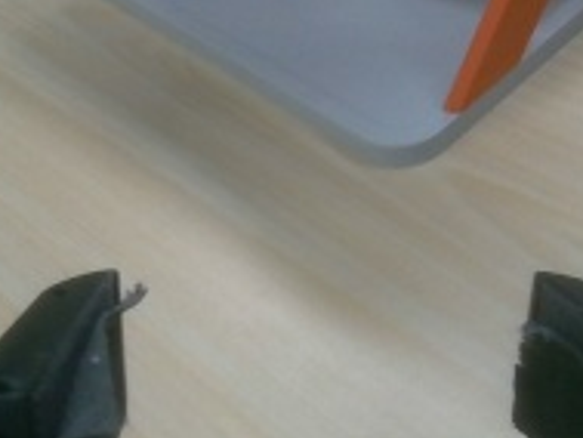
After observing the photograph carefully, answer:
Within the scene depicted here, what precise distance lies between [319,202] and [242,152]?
0.044m

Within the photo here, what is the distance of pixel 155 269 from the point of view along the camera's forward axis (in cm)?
25.4

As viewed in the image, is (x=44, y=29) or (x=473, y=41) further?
(x=44, y=29)

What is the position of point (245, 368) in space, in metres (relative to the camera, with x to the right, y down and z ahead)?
(-0.016, 0.050, 0.222)

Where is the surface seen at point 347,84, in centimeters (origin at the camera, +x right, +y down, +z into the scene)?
(2.3, -5.6, 28.9)

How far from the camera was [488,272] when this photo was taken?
0.752 ft

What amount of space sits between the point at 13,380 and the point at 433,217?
197 mm

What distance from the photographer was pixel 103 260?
0.855ft

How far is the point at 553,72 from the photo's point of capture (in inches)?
11.03

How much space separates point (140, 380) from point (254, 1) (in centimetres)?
19.9

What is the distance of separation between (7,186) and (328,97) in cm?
14.7

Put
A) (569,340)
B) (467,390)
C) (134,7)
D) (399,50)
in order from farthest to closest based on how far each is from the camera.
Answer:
(134,7) > (399,50) > (467,390) > (569,340)

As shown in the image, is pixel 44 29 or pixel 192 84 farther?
pixel 44 29

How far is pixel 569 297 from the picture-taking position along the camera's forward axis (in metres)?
0.089

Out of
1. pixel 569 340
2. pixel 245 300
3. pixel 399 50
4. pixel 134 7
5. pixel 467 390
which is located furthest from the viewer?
pixel 134 7

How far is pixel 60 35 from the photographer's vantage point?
362 millimetres

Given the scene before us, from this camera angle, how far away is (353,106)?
0.281 meters

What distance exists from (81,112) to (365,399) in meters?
0.197

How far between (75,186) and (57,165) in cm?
1.9

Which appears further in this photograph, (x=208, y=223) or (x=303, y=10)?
(x=303, y=10)

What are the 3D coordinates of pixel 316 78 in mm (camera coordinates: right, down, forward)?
(10, -60, 294)

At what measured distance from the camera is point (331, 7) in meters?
0.322

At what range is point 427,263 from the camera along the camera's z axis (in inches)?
9.27
